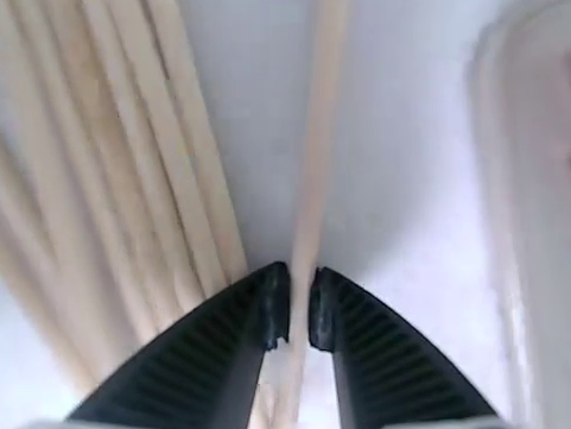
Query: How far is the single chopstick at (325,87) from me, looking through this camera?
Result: Around 4.5 inches.
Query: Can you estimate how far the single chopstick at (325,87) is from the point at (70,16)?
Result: Around 2.1 inches.
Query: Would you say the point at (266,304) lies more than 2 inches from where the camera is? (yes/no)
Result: Yes.
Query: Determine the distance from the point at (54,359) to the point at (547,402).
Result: Around 4.8 inches.
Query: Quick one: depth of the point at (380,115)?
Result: Around 4.6 inches.
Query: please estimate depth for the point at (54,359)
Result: Around 5.1 inches.
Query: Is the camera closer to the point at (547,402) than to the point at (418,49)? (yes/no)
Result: No.
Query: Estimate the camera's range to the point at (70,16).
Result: Around 4.3 inches.
